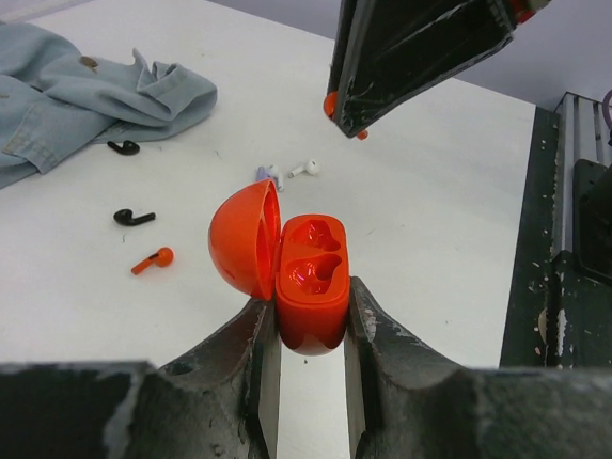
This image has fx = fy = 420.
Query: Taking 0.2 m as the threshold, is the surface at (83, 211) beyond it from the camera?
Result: yes
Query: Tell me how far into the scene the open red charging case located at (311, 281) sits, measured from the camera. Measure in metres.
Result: 0.118 m
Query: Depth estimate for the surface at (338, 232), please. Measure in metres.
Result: 0.133 m
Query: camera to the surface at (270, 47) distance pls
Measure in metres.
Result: 0.628 m
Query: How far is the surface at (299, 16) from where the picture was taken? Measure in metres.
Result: 0.753 m
